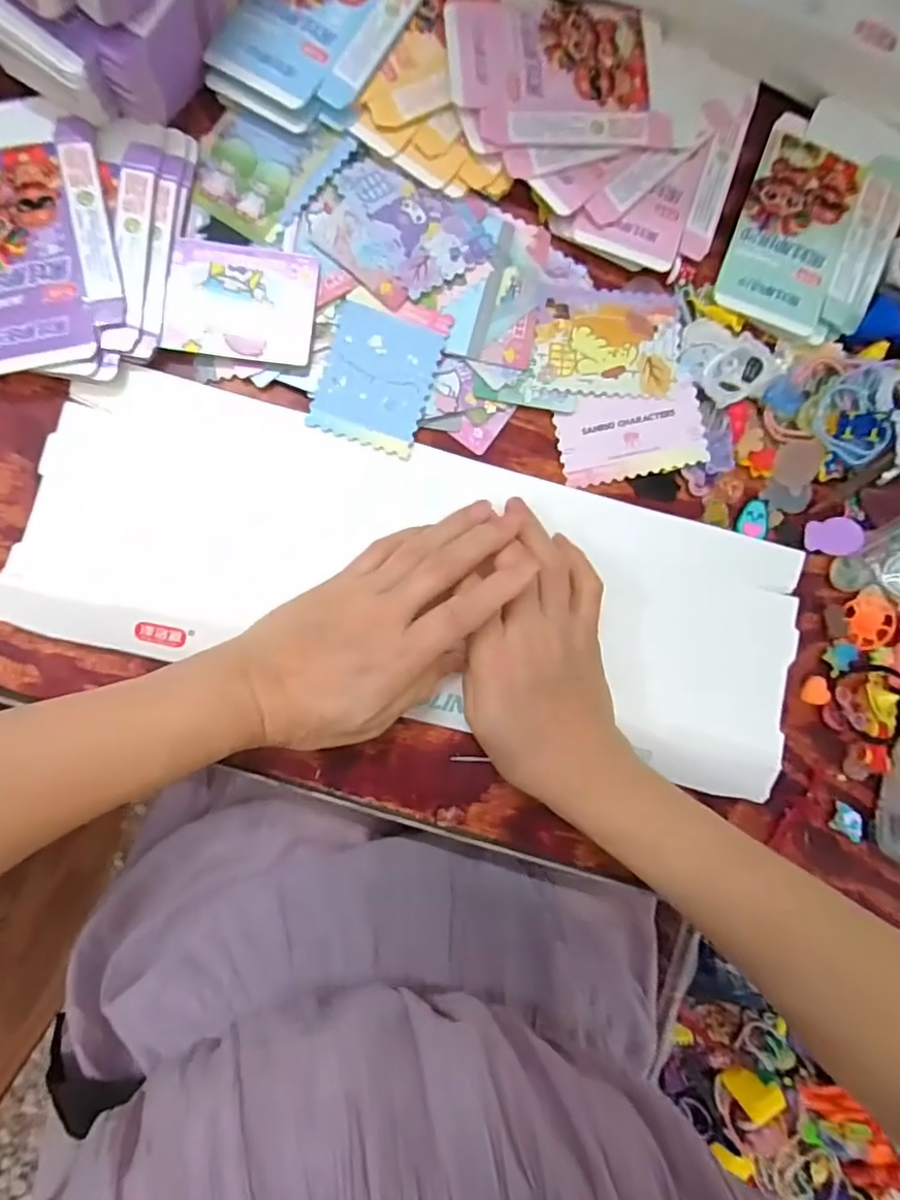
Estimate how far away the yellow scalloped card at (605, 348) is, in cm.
36.5
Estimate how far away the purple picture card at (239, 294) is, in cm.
34.3
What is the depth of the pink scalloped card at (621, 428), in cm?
36.7
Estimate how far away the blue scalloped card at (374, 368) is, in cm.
35.3
